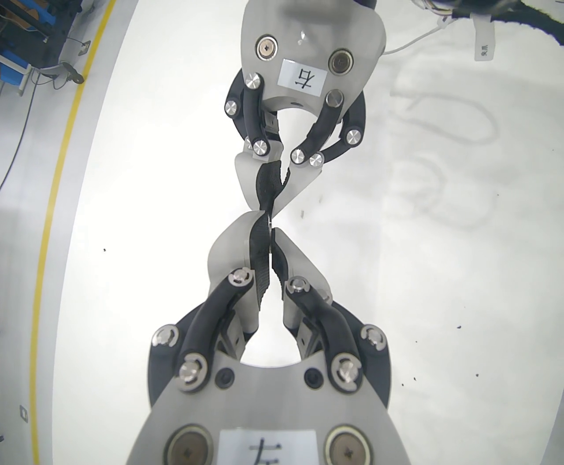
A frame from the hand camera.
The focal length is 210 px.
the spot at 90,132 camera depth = 137 cm
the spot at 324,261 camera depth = 21 cm
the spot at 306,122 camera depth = 23 cm
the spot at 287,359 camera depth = 21 cm
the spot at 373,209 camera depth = 20 cm
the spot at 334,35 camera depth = 9 cm
